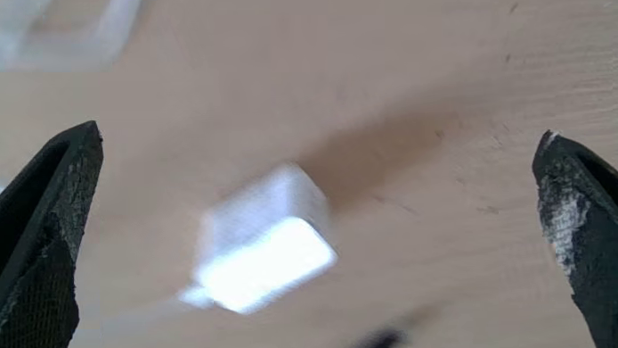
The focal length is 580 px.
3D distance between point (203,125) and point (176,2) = 0.058 m
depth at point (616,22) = 0.361 m
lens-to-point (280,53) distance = 0.281 m
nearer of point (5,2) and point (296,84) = point (5,2)
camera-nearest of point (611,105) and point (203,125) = point (203,125)
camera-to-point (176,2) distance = 0.256 m
